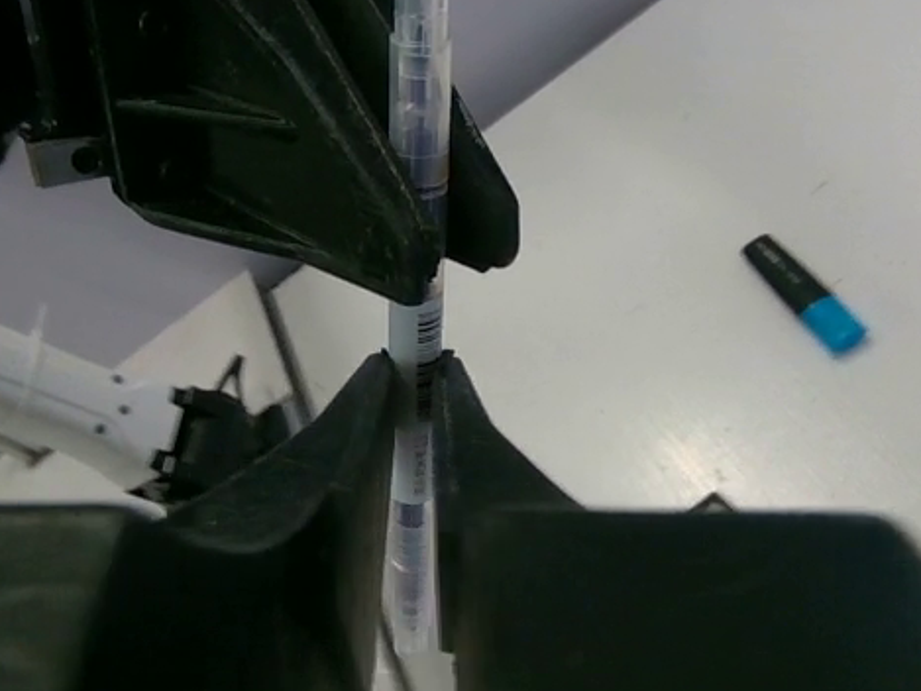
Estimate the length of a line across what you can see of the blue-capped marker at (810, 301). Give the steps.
Physical span ≈ 10.4 cm
Edge pixels: (750, 241), (855, 346)
Span in the image = √((855 - 750)² + (346 - 241)²) = 148 px
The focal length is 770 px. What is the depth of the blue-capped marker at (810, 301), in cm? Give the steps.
Depth = focal length · physical span / span in the image = 770 · 10.4 / 148 = 54.1 cm
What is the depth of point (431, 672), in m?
0.50
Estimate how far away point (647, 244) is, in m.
0.61
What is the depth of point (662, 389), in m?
0.54
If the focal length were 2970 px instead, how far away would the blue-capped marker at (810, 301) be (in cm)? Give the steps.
Depth = focal length · physical span / span in the image = 2970 · 10.4 / 148 = 208.7 cm
